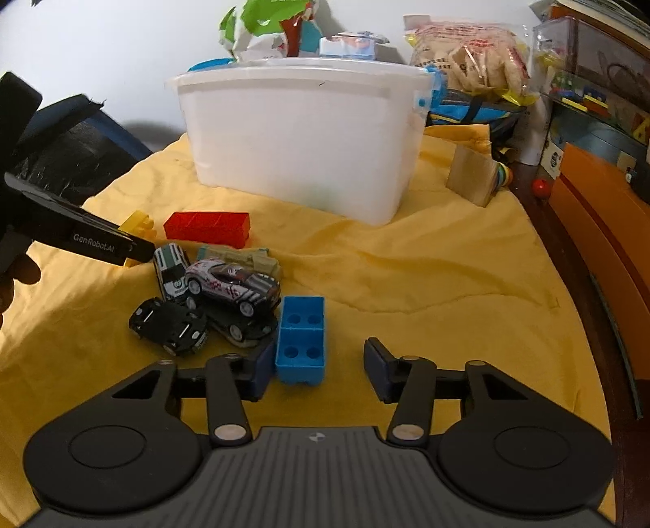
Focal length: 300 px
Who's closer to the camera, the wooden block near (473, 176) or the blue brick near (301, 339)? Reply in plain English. The nearer one is the blue brick.
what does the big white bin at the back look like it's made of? it looks like it's made of plastic.
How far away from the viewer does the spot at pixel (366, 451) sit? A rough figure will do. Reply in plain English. About 5 cm.
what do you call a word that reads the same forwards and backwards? it's called a palindrome, like 'level'.
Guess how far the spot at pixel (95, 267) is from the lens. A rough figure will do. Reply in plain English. It's roughly 22 cm from the lens.
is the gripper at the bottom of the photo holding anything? no, its jaws are open and there's nothing gripped between them.
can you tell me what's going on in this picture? a black gripper is facing a yellow cloth with toy cars and toy bricks on it, while a second gripper reaches in from the left and a white plastic bin sits behind them.
